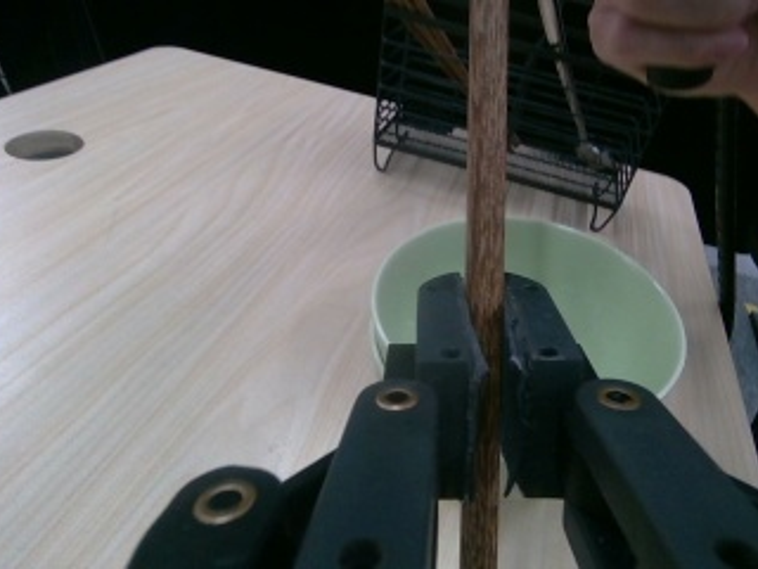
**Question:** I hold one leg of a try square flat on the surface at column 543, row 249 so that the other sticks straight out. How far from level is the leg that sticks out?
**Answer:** 12°.

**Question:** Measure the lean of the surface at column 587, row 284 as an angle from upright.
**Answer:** 12°.

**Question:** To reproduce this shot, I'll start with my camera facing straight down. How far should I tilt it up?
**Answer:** 50°.

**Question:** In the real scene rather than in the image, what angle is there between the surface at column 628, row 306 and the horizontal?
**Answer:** 79°.

